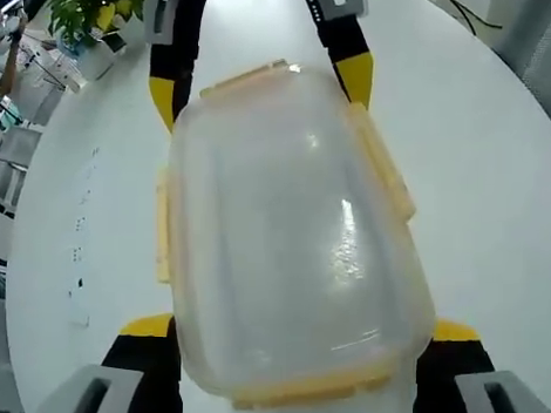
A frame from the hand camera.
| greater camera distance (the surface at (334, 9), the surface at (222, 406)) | surface at (222, 406) |
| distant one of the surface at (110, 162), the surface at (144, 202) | surface at (110, 162) |
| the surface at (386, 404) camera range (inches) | 4 |
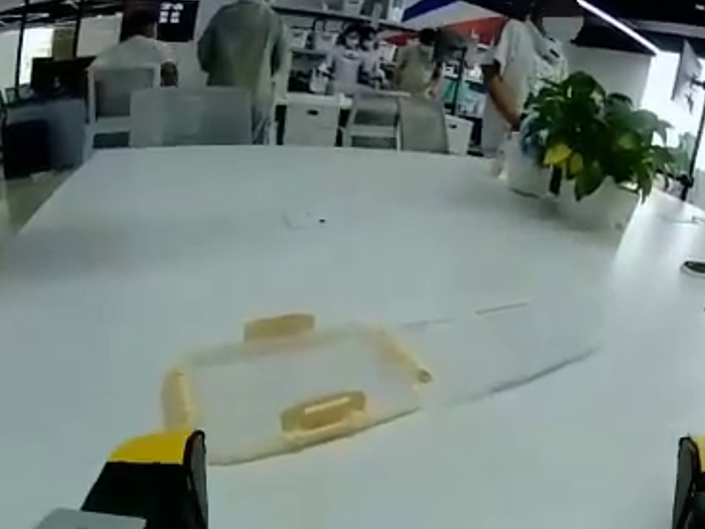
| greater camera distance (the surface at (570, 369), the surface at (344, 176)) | surface at (344, 176) |
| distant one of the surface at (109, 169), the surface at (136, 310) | surface at (109, 169) |
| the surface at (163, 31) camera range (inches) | 106 |
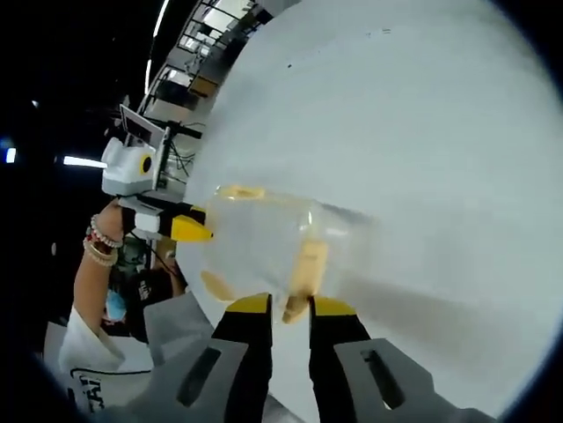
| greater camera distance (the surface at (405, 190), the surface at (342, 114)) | surface at (342, 114) |
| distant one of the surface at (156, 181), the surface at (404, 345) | surface at (156, 181) |
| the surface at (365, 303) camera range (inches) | 6 |
